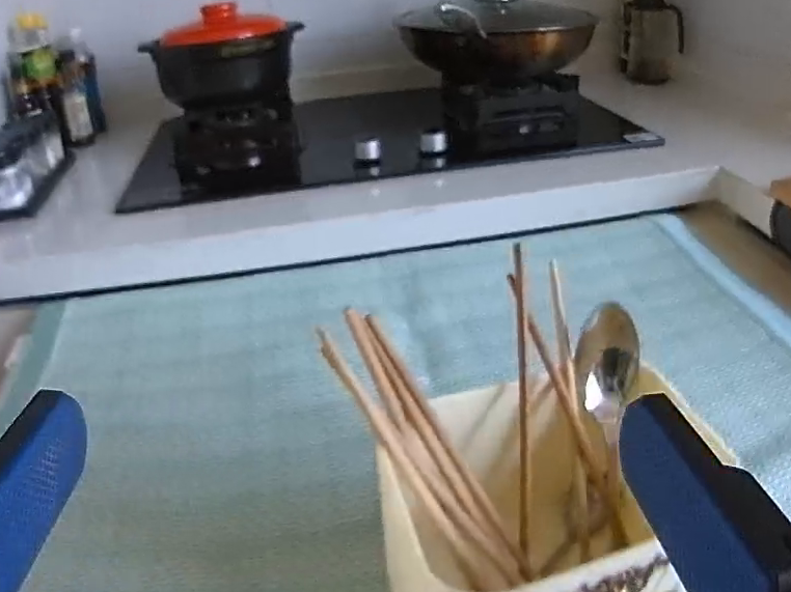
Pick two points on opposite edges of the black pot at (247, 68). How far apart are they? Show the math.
Physical size ≈ 19.5 cm
Edge pixels: (157, 77), (289, 60)
Size in the image = sqrt((289 - 157)^2 + (77 - 60)^2) = 133 px
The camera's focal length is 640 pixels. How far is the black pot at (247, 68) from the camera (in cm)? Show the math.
Depth = focal length * physical size / size in the image = 640 * 19.5 / 133 = 93.8 cm
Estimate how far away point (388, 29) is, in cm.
121.6
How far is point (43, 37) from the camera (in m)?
1.049
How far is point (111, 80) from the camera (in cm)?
117.3
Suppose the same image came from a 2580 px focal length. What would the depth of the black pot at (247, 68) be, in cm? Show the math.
Depth = focal length * physical size / size in the image = 2580 * 19.5 / 133 = 378.3 cm
